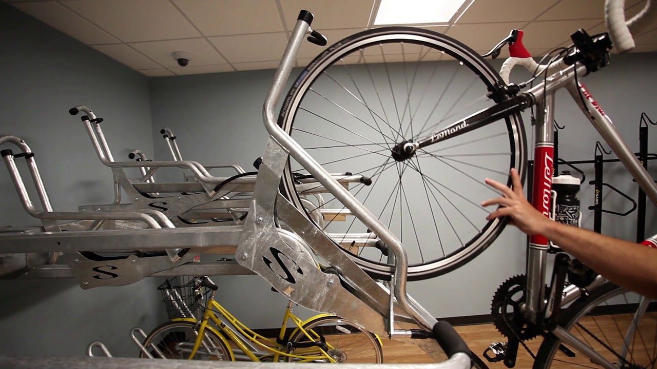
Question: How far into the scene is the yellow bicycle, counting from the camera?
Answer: Around 6.9 feet.

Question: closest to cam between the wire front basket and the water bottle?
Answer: That's the water bottle.

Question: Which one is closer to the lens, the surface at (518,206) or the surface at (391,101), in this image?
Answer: Looks like the surface at (518,206).

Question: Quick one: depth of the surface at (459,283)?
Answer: Roughly 9.4 feet from the viewpoint.

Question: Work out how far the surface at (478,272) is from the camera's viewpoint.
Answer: It's roughly 9.4 feet from the lens.

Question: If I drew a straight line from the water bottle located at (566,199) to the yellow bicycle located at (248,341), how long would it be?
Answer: Somewhere around 6.3 feet.

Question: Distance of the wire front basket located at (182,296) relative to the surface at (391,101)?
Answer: About 7.5 feet apart.

